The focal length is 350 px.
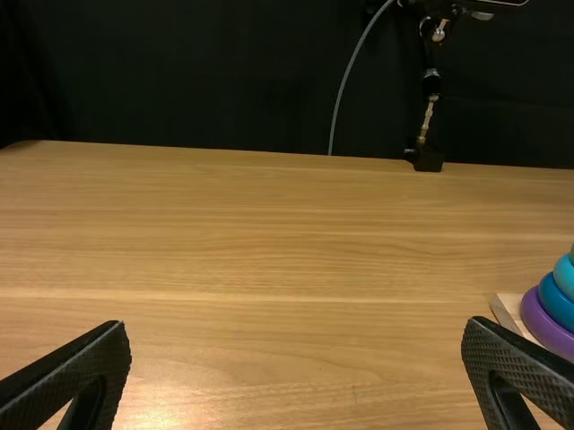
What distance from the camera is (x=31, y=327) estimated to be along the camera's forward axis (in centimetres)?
26.2

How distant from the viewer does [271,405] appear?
0.22 meters

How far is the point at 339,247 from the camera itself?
38.3 centimetres

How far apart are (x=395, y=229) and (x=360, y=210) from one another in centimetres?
5.6

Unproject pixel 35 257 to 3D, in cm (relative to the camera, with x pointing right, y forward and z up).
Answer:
(-24.2, 33.0, -4.2)

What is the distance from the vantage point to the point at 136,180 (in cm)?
48.0

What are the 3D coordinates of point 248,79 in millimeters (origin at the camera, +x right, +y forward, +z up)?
(-78, 661, 253)

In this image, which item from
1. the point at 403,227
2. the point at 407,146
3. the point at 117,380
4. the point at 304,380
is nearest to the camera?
the point at 117,380

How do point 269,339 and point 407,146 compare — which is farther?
point 407,146

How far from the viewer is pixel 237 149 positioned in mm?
728

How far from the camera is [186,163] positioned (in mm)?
541

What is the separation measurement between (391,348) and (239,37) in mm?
575

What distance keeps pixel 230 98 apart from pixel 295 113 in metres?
0.13

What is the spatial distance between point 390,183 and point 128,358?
50.0 centimetres

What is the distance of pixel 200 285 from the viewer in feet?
1.03

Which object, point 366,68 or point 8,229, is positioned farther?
point 366,68

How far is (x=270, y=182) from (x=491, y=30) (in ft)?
1.66

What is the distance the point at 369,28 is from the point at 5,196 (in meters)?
0.59

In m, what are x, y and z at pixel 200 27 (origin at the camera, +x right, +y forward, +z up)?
(-0.158, 0.613, 0.328)

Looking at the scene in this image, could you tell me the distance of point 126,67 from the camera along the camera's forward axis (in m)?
0.64

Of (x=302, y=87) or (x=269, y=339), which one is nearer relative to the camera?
(x=269, y=339)

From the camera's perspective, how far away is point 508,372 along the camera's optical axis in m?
0.07

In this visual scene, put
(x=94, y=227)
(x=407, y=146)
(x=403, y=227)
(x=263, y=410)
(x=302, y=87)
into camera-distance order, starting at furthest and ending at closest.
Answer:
(x=302, y=87) → (x=407, y=146) → (x=403, y=227) → (x=94, y=227) → (x=263, y=410)
